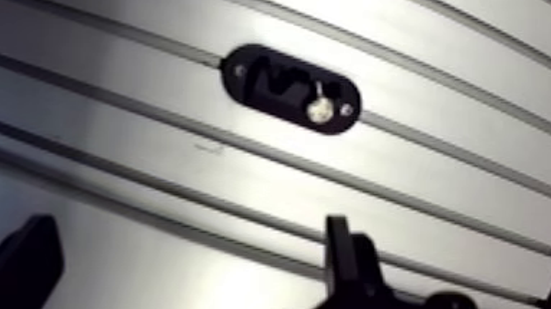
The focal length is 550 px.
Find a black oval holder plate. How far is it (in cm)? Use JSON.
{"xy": [271, 81], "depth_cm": 38.5}
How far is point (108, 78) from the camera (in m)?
0.39
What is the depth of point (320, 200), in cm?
42.2
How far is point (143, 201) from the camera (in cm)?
41.0
